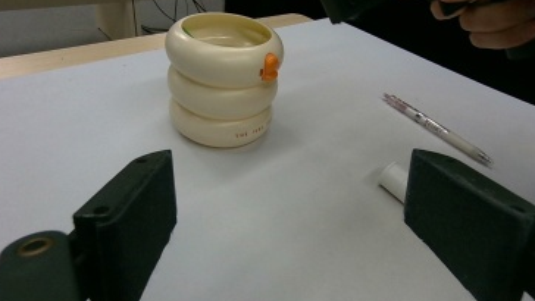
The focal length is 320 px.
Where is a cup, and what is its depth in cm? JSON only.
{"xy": [224, 78], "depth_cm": 25.1}
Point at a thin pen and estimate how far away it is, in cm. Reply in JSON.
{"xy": [437, 128], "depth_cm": 37.7}
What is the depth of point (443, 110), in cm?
42.6
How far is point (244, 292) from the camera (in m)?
0.201
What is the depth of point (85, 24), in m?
2.121
